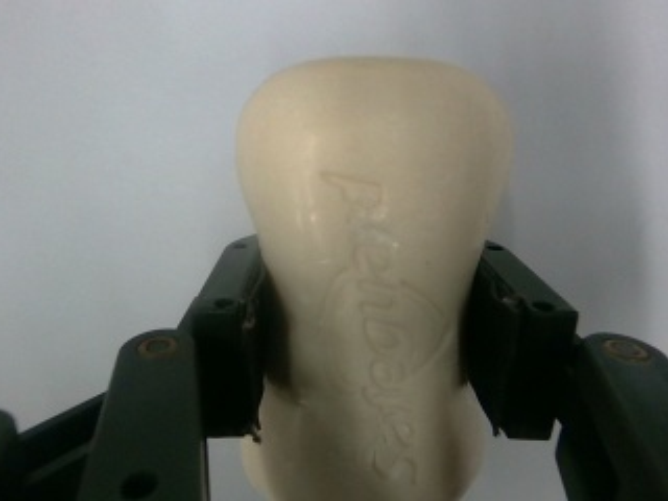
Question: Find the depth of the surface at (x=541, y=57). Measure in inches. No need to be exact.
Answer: 6 inches, roughly.

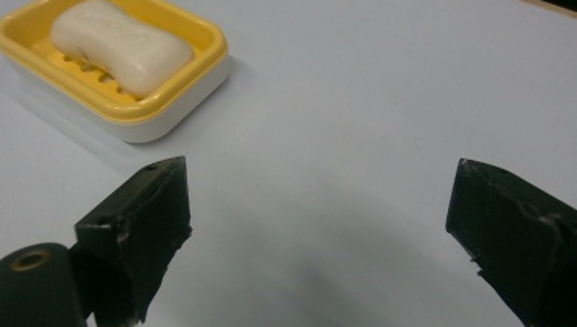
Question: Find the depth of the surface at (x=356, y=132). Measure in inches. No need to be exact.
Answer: 9 inches, roughly.

